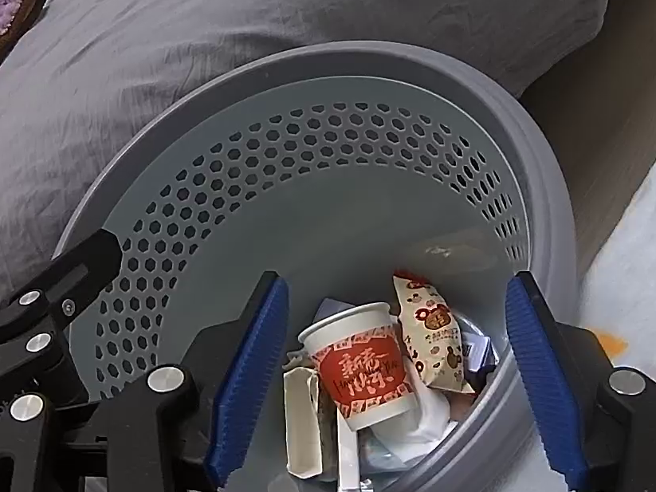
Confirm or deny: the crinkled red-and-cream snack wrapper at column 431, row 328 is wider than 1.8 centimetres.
yes
